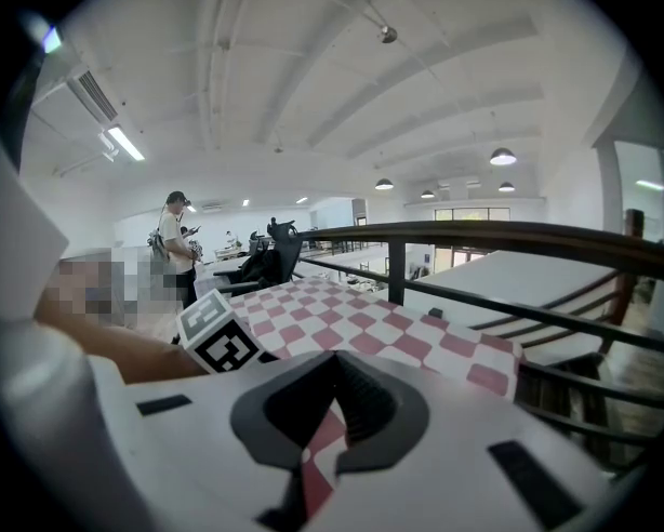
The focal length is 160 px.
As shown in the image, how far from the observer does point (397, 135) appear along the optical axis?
3284mm

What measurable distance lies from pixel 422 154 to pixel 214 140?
17.604ft

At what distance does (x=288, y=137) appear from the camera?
3.457 m

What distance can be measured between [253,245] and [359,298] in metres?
2.766

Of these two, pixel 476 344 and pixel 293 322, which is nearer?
pixel 476 344

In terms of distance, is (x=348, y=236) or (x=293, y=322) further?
(x=348, y=236)

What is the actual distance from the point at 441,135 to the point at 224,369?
5419 millimetres

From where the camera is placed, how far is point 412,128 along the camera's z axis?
9.776ft

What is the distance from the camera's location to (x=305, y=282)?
0.917 metres

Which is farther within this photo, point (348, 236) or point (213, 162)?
point (213, 162)

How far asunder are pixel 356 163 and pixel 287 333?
5.526 meters

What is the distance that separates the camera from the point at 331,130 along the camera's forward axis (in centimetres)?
324.7

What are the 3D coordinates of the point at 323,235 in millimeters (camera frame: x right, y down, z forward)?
(-51, -191, 1001)

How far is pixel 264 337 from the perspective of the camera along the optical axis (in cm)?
43.7

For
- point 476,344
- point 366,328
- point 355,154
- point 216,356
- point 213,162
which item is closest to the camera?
point 216,356

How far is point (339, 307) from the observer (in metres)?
0.585

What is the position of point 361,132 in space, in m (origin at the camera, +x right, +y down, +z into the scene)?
(0.730, -3.407, 3.443)

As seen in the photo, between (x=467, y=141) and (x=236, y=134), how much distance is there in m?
5.783

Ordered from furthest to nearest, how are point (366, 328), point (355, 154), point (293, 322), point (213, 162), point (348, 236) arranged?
point (355, 154) → point (213, 162) → point (348, 236) → point (293, 322) → point (366, 328)

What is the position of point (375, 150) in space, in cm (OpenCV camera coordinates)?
(124.8, -335.6, 408.1)

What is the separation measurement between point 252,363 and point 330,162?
5247mm

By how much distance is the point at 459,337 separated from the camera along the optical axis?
0.326 m

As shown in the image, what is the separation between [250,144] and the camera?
3.298 m
